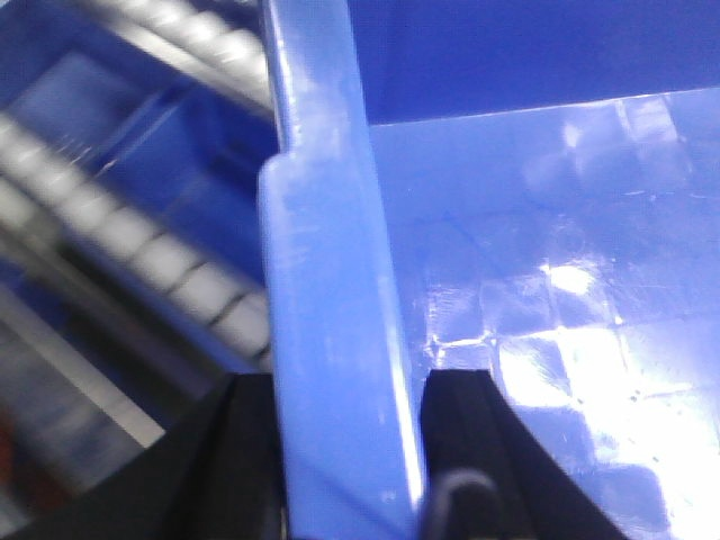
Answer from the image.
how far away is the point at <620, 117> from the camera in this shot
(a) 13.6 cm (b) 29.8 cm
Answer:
b
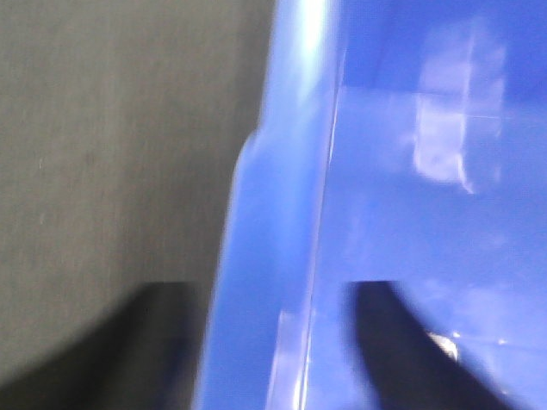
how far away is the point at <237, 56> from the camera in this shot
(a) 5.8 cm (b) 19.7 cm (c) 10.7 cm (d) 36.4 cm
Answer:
d
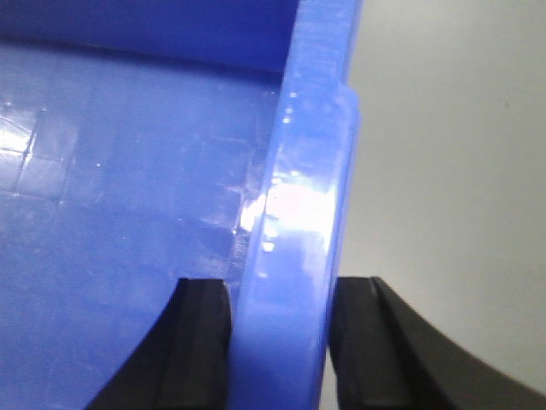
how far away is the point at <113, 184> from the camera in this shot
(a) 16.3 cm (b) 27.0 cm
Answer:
b
